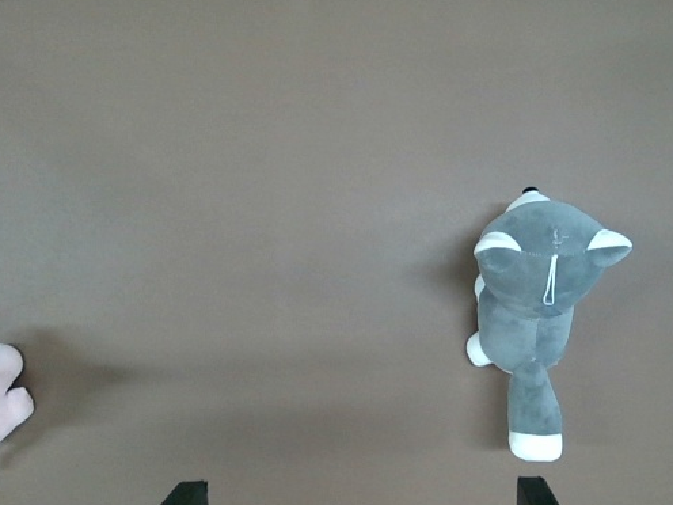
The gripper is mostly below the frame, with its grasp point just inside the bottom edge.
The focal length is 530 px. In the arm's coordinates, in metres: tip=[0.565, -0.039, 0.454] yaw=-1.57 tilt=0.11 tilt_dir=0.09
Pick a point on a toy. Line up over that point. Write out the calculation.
Toy: at (544, 253)
Spot straight below the gripper: (389, 342)
Error right in the image ≈ 0.141 m
Error up in the image ≈ 0.093 m
Image right, in the arm's axes = (cos(yaw), sin(yaw)) = (cos(-1.57), sin(-1.57)) = (0.001, -1.000)
Image up, in the arm's axes = (-sin(yaw), cos(yaw)) = (1.000, 0.001)
Move = error right × image right + error up × image up = 0.141 × (0.001, -1.000) + 0.093 × (1.000, 0.001) = (0.093, -0.141) m
New position = tip + move = (0.565, -0.039) + (0.093, -0.141) = (0.658, -0.180) m
Distance to move = √(0.093² + (-0.141)²) = 0.169 m
Lined up before moving (within 0.02 m)? 0.169 ≥ 0.02, so no
